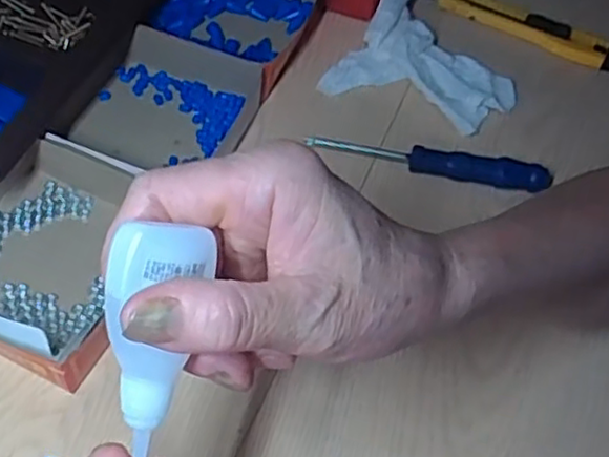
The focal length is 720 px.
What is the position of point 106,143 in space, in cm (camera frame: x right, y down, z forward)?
(-13.3, -5.7, 47.4)

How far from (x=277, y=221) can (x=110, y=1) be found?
34.7 centimetres

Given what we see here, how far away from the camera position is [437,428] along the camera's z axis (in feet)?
1.275

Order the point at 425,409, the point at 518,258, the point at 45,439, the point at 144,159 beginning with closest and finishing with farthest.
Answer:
the point at 518,258 < the point at 45,439 < the point at 425,409 < the point at 144,159

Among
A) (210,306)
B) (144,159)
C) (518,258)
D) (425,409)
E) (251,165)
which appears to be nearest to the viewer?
(210,306)

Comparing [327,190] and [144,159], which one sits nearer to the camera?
[327,190]

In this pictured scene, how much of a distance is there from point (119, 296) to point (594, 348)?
0.301 m

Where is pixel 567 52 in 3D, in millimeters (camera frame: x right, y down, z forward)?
(203, -136, 566)

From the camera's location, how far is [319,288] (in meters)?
0.233

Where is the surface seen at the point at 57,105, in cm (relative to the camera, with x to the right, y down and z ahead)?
(-16.6, -8.3, 47.4)

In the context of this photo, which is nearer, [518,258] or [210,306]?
[210,306]

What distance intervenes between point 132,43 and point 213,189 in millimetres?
304

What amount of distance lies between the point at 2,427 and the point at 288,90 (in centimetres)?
29.4

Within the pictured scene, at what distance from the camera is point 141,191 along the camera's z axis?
23.3 centimetres

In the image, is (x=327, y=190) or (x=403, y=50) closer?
(x=327, y=190)

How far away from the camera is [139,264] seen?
21.7 centimetres

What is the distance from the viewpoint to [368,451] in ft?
1.221

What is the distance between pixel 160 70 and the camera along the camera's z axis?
1.672 feet

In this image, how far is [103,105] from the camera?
494 mm

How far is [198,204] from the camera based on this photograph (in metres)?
0.234

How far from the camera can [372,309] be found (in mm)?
242

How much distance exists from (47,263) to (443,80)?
0.305 meters

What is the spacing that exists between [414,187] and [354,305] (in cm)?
26.1
